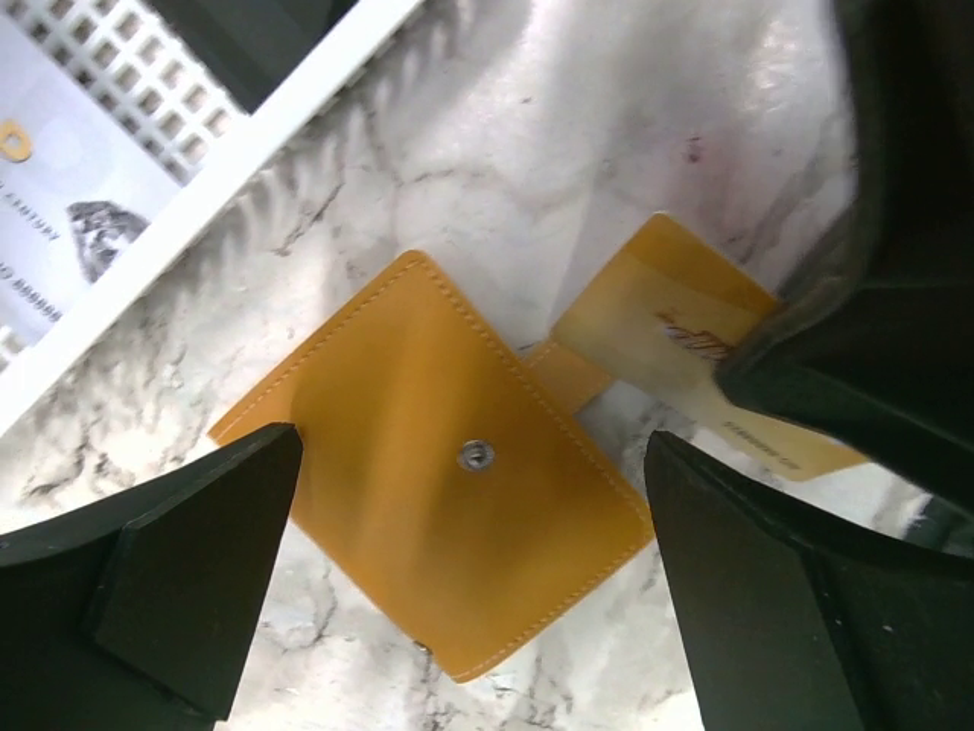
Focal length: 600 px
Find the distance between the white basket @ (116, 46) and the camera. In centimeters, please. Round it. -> Roughly 15 centimeters
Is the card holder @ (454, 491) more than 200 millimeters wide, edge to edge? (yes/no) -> No
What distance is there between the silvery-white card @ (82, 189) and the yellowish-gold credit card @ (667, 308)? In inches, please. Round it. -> Roughly 6 inches
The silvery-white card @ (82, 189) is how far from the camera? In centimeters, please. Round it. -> Roughly 14 centimeters
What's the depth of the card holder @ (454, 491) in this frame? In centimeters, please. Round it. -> Roughly 16 centimeters
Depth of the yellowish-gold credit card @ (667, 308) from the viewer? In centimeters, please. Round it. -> Roughly 15 centimeters
